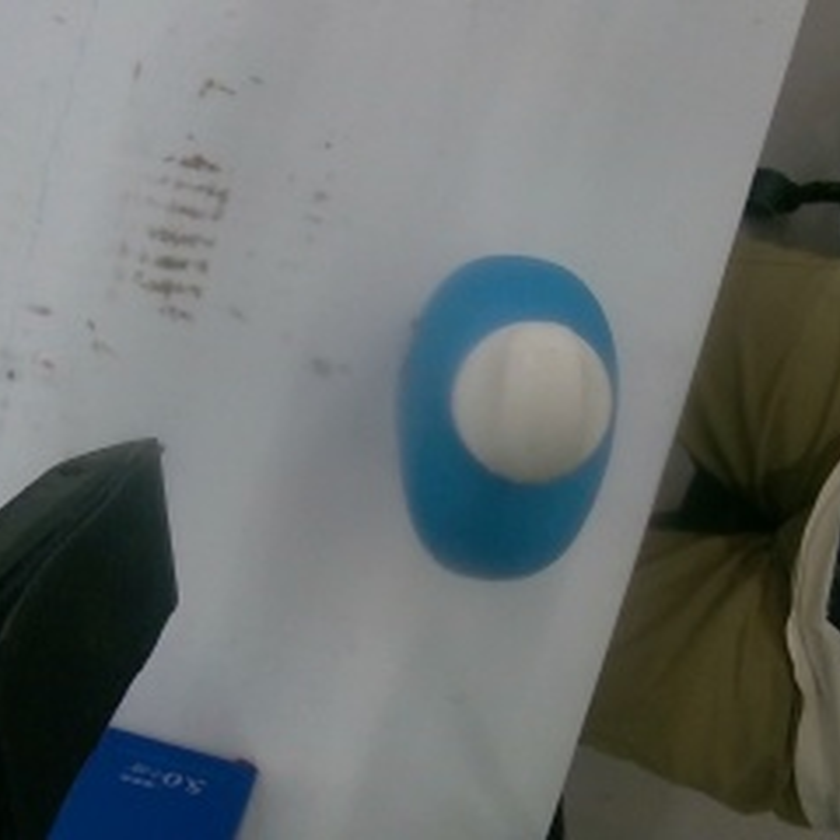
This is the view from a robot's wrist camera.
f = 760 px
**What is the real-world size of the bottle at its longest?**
about 0.080 m

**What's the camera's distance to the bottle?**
about 0.149 m

